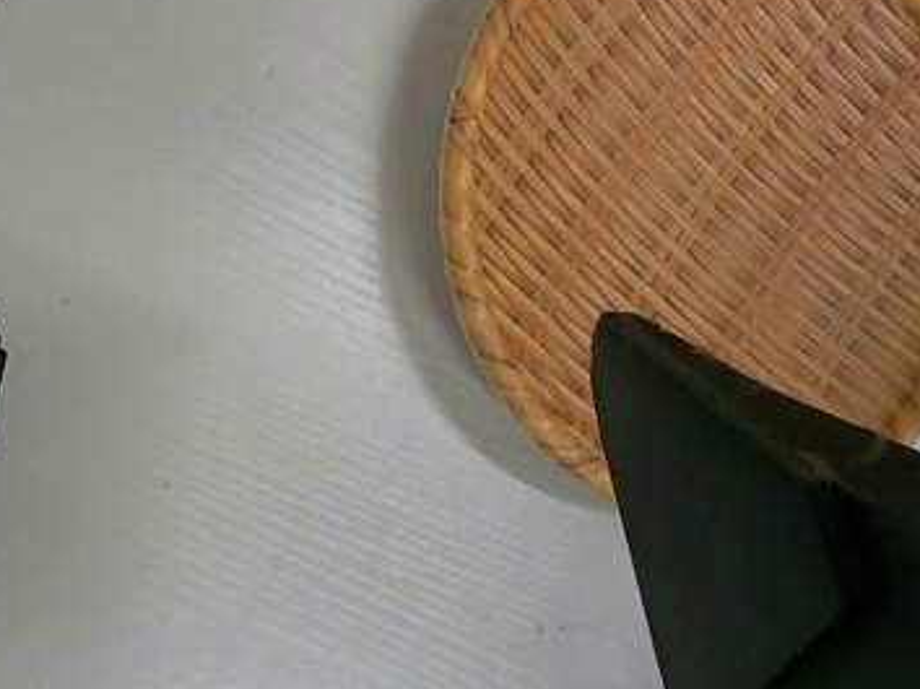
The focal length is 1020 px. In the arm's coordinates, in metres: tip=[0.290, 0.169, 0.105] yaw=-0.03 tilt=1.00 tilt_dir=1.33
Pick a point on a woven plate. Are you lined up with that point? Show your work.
Woven plate: pixel (718, 133)
Where the gripper would land, going straight down: (198, 323)
Error right in the picture ≈ 0.141 m
Error up in the picture ≈ 0.050 m
Picture right, in the arm's axes = (cos(yaw), sin(yaw)) = (cos(-0.03), sin(-0.03)) = (1.000, -0.030)
Picture up, in the arm's axes = (-sin(yaw), cos(yaw)) = (0.030, 1.000)
Move = error right × picture right + error up × picture up = 0.141 × (1.000, -0.030) + 0.050 × (0.030, 1.000) = (0.142, 0.046) m
Target = tip + move = (0.290, 0.169) + (0.142, 0.046) = (0.432, 0.215) m
Length of the move = √(0.142² + 0.046²) = 0.149 m
Lined up (within 0.02 m)? 0.149 ≥ 0.02, so no
